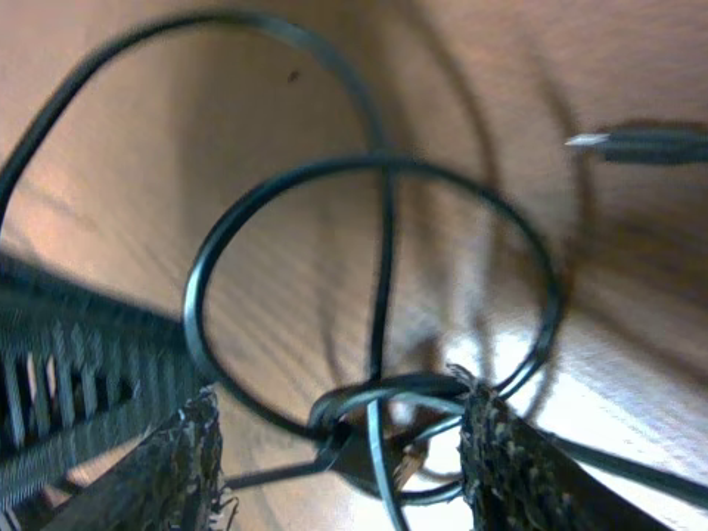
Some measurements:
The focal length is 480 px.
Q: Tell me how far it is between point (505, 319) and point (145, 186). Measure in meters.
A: roughly 0.199 m
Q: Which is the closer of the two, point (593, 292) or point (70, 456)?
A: point (70, 456)
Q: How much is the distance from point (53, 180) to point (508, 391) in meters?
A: roughly 0.316 m
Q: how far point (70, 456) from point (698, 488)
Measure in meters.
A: roughly 0.145 m
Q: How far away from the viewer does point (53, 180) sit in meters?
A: roughly 0.314 m
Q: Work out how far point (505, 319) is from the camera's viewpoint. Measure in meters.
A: roughly 0.144 m
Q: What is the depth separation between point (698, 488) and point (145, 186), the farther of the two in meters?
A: roughly 0.132 m
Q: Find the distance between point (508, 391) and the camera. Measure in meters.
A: roughly 0.144 m
